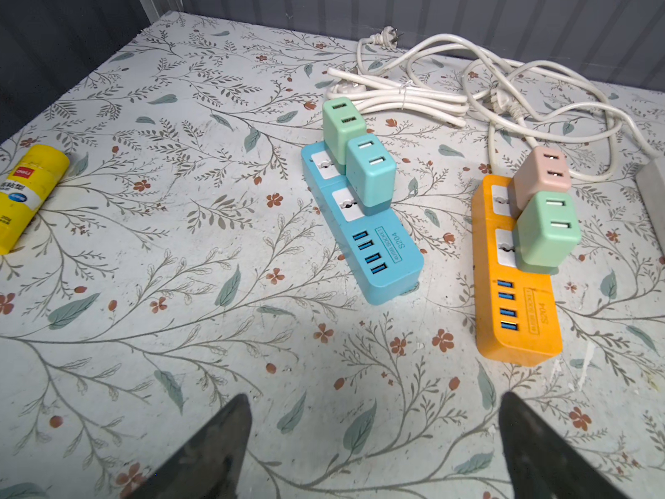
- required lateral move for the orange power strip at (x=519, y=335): right
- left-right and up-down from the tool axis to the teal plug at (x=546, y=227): 11.7 centimetres to the right and 1.6 centimetres up
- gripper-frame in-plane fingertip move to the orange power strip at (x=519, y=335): 10.3 centimetres to the right and 5.0 centimetres down
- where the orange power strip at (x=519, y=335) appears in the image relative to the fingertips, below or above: above
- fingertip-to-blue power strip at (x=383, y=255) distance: 13.4 centimetres
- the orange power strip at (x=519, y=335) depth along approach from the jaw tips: 8.7 centimetres
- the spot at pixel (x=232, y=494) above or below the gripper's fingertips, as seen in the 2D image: below
